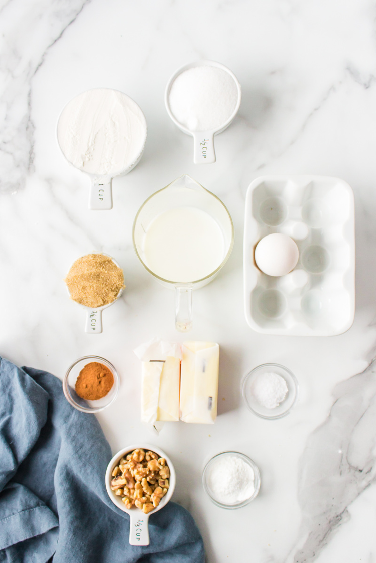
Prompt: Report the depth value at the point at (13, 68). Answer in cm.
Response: 52.9

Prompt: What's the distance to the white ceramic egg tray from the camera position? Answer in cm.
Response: 47.8

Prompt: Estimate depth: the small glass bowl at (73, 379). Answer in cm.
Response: 50.4

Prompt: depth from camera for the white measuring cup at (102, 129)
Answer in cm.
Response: 47.5

